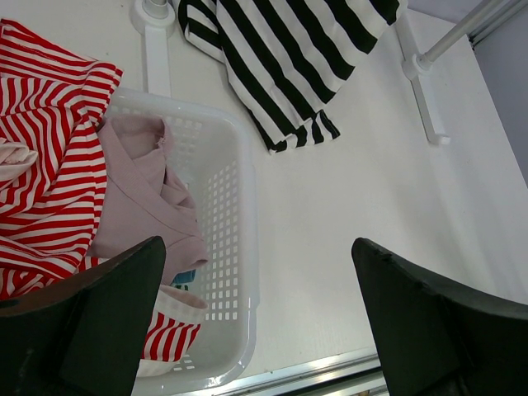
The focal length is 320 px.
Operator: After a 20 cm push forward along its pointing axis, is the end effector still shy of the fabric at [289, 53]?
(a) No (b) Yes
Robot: (b) Yes
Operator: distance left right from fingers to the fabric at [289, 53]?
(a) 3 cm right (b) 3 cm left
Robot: (a) 3 cm right
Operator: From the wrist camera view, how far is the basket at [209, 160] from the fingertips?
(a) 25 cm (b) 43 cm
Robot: (a) 25 cm
